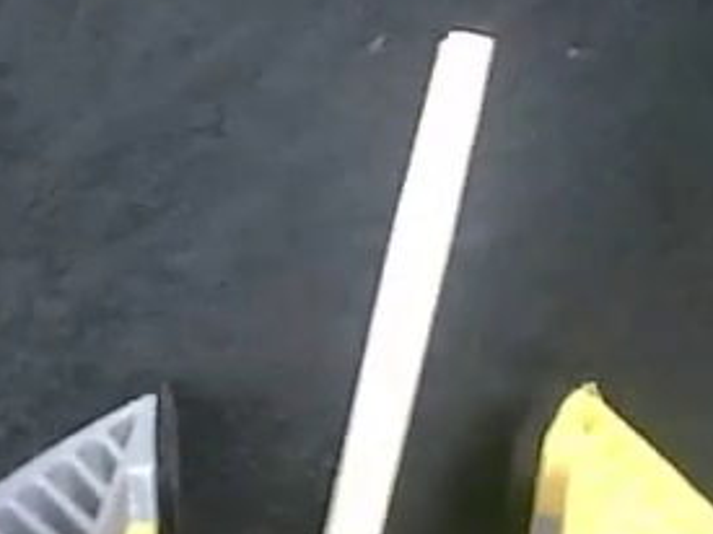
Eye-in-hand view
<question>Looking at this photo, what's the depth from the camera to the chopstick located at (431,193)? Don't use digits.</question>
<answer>Twelve centimetres</answer>
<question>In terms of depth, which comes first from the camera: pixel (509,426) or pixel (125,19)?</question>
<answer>Pixel (125,19)</answer>
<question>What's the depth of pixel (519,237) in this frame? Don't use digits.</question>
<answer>Twelve centimetres</answer>
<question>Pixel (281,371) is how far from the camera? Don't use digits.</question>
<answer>Twelve centimetres</answer>
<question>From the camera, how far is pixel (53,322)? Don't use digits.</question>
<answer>Eleven centimetres</answer>
